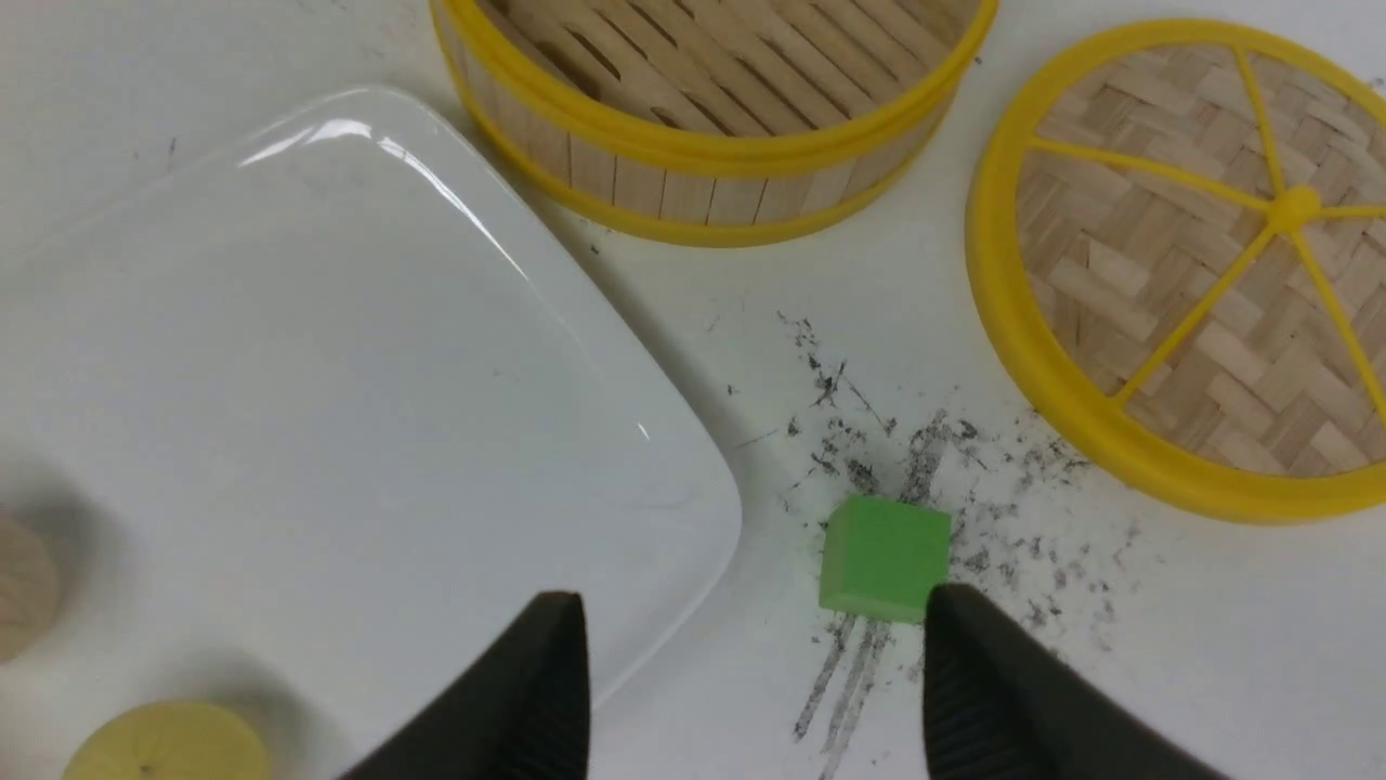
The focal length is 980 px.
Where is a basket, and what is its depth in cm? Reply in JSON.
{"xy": [715, 120], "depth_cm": 36.7}
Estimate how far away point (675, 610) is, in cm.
34.4
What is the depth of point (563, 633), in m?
0.103
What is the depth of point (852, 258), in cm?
40.4
